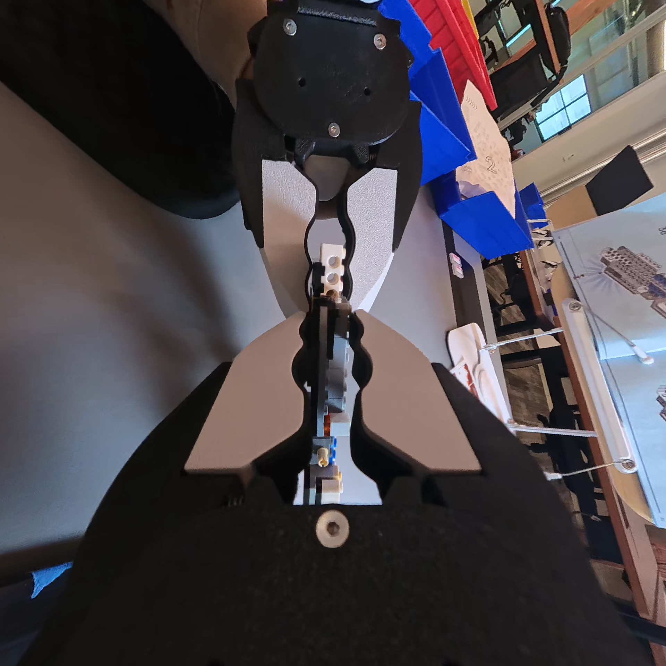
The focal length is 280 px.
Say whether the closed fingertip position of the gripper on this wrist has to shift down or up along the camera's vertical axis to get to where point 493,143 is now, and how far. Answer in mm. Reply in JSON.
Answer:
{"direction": "up", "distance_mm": 407}

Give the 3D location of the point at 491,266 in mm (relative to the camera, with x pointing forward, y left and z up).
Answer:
(3396, -1924, 807)

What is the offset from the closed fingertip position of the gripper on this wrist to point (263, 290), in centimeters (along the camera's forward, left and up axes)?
(8.6, 5.7, 2.7)

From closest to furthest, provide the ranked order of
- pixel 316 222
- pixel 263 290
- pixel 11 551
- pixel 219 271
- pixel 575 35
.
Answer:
pixel 11 551
pixel 219 271
pixel 263 290
pixel 316 222
pixel 575 35

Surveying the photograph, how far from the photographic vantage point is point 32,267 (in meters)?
0.14

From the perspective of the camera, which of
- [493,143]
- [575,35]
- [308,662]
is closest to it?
[308,662]

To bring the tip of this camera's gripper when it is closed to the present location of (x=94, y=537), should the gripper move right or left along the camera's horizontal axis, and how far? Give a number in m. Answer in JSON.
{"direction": "left", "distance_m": 0.044}

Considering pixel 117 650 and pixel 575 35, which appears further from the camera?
pixel 575 35

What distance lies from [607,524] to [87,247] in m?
1.85

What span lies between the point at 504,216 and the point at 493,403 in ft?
1.19

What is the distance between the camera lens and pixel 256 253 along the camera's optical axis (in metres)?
0.23

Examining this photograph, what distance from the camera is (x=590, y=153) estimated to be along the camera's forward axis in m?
3.98

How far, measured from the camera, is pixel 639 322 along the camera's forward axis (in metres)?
0.32

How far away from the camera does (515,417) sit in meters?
2.81

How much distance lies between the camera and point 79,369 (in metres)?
0.14

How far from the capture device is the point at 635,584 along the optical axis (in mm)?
1060

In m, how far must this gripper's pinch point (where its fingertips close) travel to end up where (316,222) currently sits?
0.19

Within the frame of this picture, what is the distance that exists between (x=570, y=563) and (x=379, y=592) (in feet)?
0.11

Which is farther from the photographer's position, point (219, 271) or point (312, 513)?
point (219, 271)

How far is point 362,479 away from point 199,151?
294 mm

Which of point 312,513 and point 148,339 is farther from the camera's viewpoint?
point 148,339

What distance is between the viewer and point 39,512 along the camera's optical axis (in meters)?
0.12

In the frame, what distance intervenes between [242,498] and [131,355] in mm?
134

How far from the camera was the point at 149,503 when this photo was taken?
0.186 feet

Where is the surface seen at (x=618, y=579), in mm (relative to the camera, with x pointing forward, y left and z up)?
(1368, -1397, -1208)

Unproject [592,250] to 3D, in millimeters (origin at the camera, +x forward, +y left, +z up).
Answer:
(362, -336, 106)

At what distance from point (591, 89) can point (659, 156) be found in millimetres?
1790
